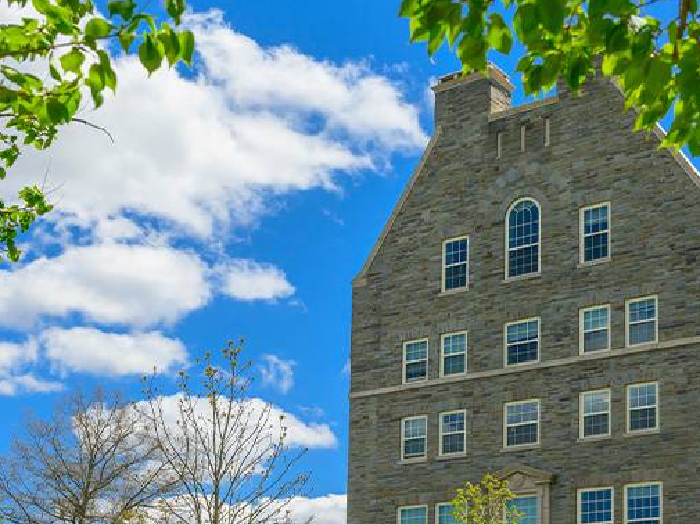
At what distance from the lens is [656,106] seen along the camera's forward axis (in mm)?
6506

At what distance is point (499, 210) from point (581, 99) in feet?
14.7

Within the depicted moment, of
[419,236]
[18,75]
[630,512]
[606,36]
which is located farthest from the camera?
[419,236]

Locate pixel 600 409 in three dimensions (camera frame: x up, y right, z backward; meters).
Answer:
(-4.43, 7.53, -38.13)

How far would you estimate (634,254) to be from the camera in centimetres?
3831

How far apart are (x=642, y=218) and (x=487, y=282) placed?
18.5ft

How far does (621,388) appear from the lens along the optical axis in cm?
3777

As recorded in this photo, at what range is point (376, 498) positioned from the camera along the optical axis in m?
42.1

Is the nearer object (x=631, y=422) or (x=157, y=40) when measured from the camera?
(x=157, y=40)

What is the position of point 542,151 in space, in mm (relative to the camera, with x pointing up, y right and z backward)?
(3543, 6205, -41008)

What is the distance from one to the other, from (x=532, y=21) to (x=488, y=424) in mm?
34890

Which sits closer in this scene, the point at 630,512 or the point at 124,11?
the point at 124,11

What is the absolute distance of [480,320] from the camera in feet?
136

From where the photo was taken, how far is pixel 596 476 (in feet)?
123

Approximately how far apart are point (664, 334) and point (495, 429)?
20.4 feet

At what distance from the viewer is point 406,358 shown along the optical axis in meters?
42.8

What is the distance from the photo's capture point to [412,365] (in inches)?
1676

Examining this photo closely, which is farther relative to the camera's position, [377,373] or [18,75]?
[377,373]

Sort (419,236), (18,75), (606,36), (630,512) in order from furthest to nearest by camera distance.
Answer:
1. (419,236)
2. (630,512)
3. (18,75)
4. (606,36)

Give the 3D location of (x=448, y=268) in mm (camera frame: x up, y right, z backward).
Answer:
(-208, 3271, -42346)

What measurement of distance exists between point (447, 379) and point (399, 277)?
407 cm

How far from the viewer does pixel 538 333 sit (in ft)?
131

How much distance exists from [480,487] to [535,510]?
181 cm
